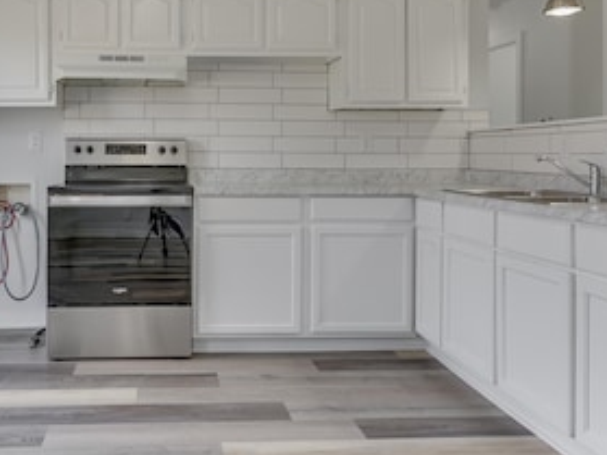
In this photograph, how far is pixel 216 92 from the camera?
376 centimetres

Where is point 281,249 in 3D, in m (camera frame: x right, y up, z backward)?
(-0.13, -0.11, -3.43)

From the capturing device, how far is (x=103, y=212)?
3.26 m

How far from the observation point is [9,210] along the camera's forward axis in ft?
11.5

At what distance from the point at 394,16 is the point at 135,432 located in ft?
8.42

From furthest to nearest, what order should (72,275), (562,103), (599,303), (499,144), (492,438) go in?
(562,103), (499,144), (72,275), (492,438), (599,303)

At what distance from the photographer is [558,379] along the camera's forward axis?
2439 millimetres

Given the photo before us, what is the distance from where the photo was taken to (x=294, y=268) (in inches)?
136

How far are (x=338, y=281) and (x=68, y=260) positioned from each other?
1424 millimetres

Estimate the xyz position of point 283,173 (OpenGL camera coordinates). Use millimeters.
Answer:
(-133, 337, -3911)

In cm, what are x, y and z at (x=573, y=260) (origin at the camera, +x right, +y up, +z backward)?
(86, -9, -233)

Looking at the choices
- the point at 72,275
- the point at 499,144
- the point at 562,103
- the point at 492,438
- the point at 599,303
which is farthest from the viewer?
the point at 562,103

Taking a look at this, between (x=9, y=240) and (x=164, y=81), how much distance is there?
4.34ft

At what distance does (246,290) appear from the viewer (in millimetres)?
3425

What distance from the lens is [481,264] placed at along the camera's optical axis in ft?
9.57

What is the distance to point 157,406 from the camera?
8.91 feet

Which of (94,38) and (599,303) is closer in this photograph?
(599,303)

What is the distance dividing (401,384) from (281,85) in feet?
5.88

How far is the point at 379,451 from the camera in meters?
2.45

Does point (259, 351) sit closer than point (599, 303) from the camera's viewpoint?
No

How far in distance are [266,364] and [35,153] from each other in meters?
1.79

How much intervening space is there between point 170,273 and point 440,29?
2030mm

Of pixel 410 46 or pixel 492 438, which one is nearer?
pixel 492 438
